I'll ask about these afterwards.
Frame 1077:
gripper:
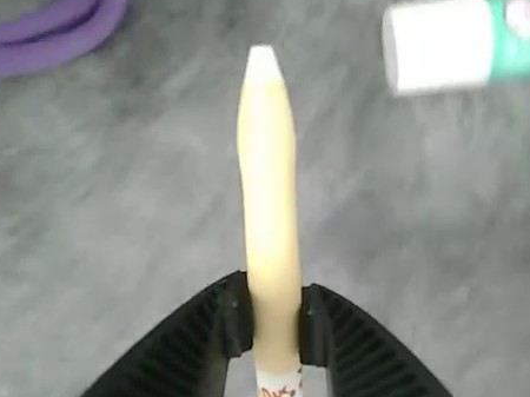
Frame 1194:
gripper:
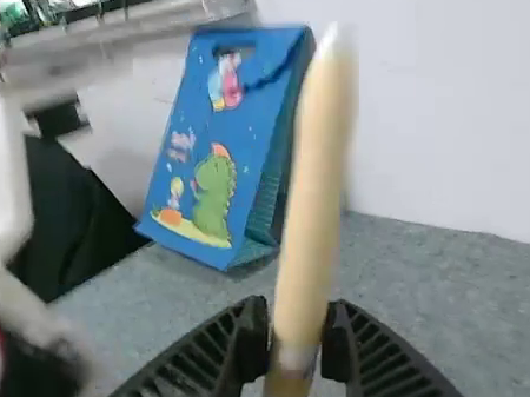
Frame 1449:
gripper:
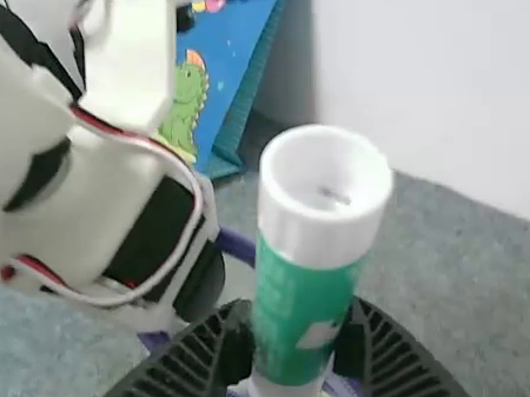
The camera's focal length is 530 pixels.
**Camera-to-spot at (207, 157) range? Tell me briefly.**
I'd estimate 56.5 centimetres.

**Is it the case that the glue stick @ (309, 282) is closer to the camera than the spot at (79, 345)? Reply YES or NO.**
YES

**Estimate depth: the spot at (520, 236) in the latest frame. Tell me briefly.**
About 45.7 centimetres from the camera.

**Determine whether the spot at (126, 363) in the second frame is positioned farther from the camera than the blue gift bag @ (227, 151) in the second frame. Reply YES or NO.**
NO

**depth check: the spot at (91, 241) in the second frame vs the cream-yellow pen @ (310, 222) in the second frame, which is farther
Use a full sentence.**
That would be the spot at (91, 241) in the second frame.

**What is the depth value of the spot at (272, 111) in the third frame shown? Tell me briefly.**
Roughly 68.3 centimetres.

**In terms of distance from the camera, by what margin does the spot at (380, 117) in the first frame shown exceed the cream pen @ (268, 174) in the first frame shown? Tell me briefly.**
3.7 centimetres more distance.

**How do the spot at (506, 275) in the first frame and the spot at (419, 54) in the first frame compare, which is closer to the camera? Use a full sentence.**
That would be the spot at (419, 54) in the first frame.

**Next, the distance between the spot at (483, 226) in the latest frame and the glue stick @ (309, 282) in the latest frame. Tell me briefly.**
approx 42.5 centimetres

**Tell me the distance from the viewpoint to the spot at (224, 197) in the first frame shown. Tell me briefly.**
I'd estimate 16.0 centimetres.

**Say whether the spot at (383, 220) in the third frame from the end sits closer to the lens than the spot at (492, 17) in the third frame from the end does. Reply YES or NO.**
NO

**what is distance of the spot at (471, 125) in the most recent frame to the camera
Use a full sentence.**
The spot at (471, 125) in the most recent frame sits about 47.5 centimetres away.

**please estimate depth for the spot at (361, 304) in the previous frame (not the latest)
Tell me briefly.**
Roughly 46.1 centimetres.

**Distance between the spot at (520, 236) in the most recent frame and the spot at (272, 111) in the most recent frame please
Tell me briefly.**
Approximately 34.6 centimetres.

